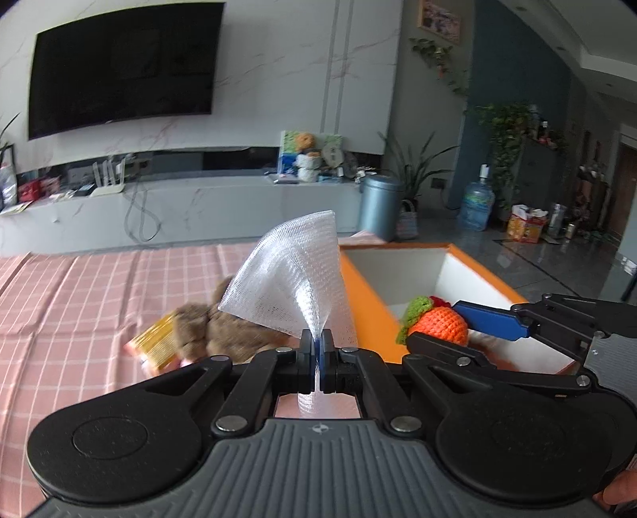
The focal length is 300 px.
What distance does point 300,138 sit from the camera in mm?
1642

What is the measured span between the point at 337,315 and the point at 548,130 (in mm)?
3597

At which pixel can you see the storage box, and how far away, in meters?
[360, 295], 0.330 meters

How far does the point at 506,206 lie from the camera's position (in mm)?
2311

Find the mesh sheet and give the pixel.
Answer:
[292,279]

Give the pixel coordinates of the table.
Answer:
[99,287]

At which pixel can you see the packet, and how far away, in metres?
[153, 344], 0.307 metres

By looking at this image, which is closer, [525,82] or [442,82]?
[442,82]

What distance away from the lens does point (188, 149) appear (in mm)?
1510

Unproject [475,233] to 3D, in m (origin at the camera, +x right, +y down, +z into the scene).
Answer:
(1.277, -0.269, 2.209)

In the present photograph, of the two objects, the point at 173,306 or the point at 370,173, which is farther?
the point at 370,173

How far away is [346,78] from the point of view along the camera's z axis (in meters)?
1.614

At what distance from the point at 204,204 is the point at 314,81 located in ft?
3.246

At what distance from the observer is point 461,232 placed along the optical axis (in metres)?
2.182

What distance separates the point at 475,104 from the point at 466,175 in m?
0.657

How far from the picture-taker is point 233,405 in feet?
0.225

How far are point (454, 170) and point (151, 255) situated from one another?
7.858ft

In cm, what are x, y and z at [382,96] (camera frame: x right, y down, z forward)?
(42.4, -115.2, 175.0)

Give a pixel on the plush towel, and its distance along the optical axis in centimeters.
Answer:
(231, 328), 28.2 centimeters

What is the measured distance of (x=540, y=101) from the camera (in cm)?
222.5

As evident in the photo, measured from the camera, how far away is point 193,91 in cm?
127.6

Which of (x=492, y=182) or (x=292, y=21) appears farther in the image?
(x=492, y=182)
